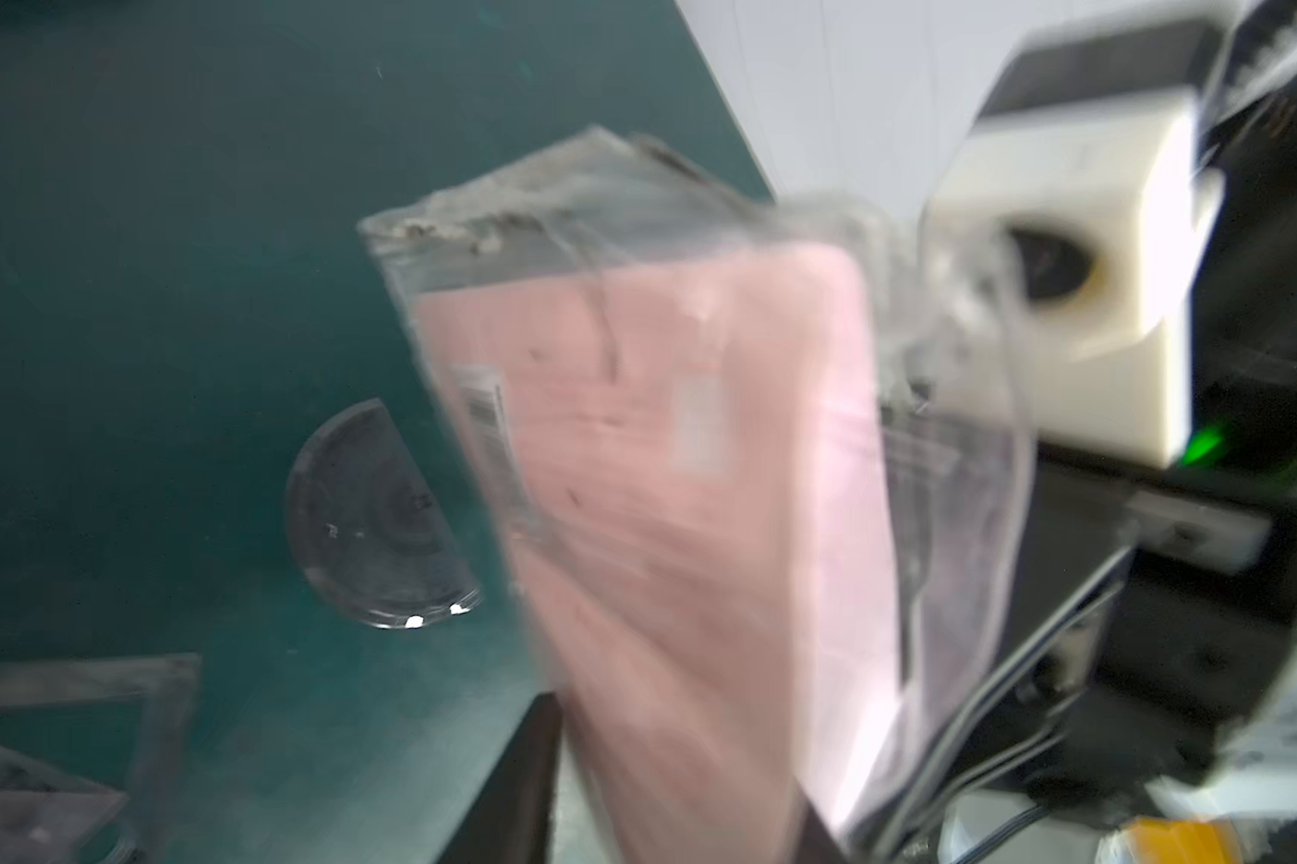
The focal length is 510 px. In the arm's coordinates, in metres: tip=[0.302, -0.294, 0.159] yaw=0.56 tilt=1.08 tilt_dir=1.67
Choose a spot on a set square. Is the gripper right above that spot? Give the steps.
Set square: at (40, 753)
Going straight down, the gripper lands at: (402, 715)
Offset right in the image ≈ -0.096 m
Offset up in the image ≈ -0.007 m
Image right, in the arm's axes = (cos(yaw), sin(yaw)) = (cos(0.56), sin(0.56)) = (0.847, 0.531)
Image up, in the arm's axes = (-sin(yaw), cos(yaw)) = (-0.531, 0.847)
Move = offset right * image right + offset up * image up = -0.096 * (0.847, 0.531) + (-0.007) * (-0.531, 0.847) = (-0.078, -0.057) m
New position = tip + move = (0.302, -0.294) + (-0.078, -0.057) = (0.224, -0.351) m
Distance to move = sqrt((-0.078)^2 + (-0.057)^2) = 0.097 m
Lined up (within 0.02 m)? 0.097 >= 0.02, so no
